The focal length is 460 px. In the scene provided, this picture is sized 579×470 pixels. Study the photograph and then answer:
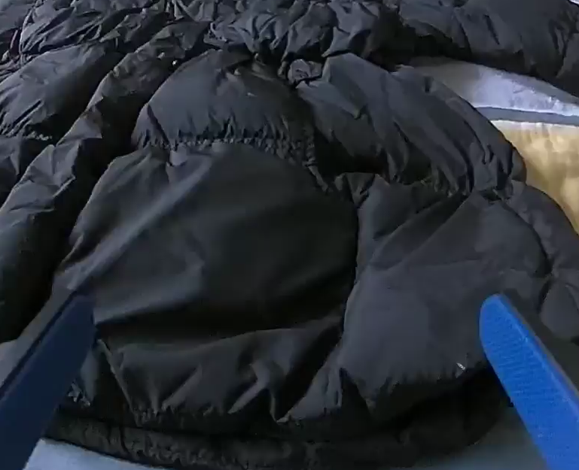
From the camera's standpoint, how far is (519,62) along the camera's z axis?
1.456 ft

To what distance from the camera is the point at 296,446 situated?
0.201 m

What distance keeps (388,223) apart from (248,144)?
108mm

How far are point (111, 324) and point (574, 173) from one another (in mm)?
393

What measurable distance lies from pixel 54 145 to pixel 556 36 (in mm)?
526

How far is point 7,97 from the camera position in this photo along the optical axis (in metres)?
0.335

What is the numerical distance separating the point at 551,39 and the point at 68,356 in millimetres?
538

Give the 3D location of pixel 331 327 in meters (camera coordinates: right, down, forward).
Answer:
(0.021, 0.047, 0.233)

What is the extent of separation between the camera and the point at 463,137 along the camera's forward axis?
0.334 meters

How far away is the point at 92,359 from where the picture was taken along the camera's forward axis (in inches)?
8.46

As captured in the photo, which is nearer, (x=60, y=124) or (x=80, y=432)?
(x=80, y=432)

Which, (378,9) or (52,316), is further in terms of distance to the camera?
(378,9)

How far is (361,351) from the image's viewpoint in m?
0.200

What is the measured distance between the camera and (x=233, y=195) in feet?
0.916

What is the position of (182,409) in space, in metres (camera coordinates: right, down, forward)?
(-0.047, 0.081, 0.197)

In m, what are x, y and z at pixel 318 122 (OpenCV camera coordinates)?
(0.021, -0.082, 0.333)

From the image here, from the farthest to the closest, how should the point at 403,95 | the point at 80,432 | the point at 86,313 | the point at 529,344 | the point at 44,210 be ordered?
1. the point at 403,95
2. the point at 44,210
3. the point at 80,432
4. the point at 86,313
5. the point at 529,344

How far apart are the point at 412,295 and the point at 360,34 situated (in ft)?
0.958

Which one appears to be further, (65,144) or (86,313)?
(65,144)

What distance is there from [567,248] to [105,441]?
0.263 m

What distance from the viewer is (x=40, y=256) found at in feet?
0.816

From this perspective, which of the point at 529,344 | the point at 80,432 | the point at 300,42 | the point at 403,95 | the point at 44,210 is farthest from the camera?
the point at 300,42

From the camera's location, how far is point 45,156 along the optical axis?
0.292 m
